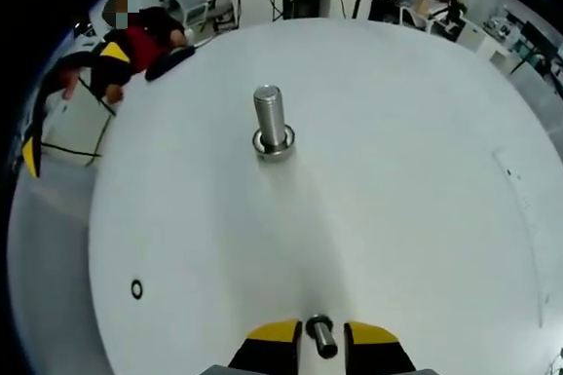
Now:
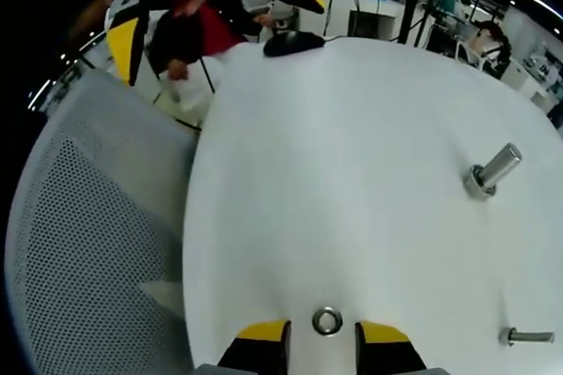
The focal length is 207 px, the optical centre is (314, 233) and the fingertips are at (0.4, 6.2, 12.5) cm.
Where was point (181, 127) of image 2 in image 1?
[78, 166]
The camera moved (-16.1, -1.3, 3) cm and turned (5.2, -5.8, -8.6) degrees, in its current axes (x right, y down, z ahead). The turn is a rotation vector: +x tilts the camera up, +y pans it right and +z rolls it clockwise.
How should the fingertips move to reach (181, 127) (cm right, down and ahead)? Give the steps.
Same point in image 1: (78, 166)
Lens distortion: too large to triangulate
Depth by eye: about 16.9 cm
Right of the camera: about -14.5 cm
Down from the camera: about -11.7 cm
Offset = (right, down, depth) - fingertips = (-14.5, -11.7, 16.9) - (0.4, 6.2, 12.5) = (-14.9, -17.9, 4.4) cm
Would the fingertips close on that exact spot? no
